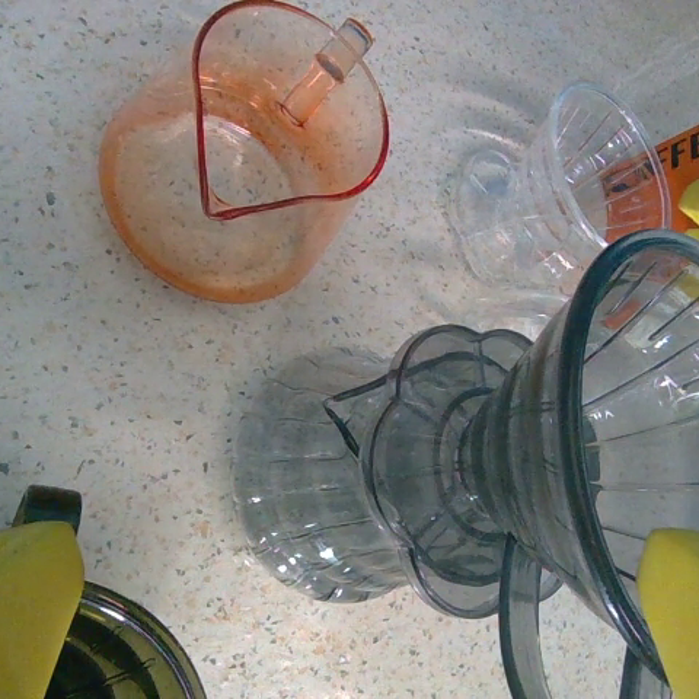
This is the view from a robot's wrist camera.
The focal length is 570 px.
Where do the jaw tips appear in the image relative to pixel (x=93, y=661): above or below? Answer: The jaw tips appear above pixel (x=93, y=661) in the image.
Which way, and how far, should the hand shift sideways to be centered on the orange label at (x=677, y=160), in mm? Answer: 217 mm right or so.
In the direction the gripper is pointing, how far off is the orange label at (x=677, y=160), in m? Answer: The orange label at (x=677, y=160) is 0.337 m ahead.
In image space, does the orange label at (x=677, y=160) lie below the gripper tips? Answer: No.
